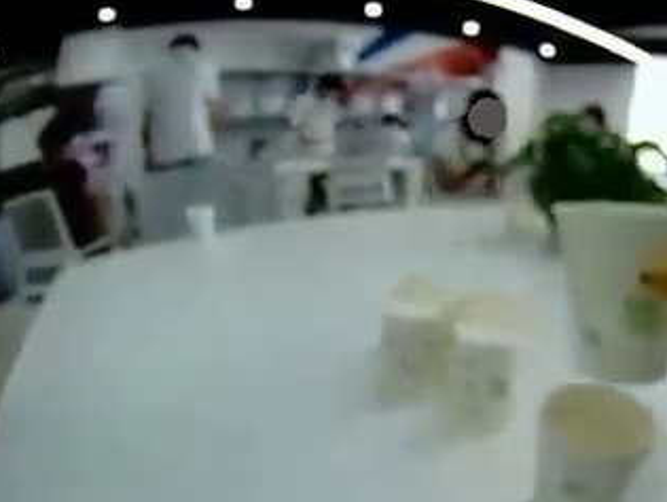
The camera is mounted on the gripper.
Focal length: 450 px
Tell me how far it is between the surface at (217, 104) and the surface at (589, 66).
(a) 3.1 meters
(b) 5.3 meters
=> (b) 5.3 meters
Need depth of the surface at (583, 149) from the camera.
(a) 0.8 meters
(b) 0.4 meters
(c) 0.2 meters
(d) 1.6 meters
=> (a) 0.8 meters
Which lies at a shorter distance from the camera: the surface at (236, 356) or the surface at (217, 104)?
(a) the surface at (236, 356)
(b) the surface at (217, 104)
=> (a) the surface at (236, 356)
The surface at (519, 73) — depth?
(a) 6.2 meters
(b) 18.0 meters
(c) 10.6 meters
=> (a) 6.2 meters
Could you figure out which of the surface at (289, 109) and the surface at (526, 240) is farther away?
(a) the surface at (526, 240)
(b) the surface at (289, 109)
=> (b) the surface at (289, 109)
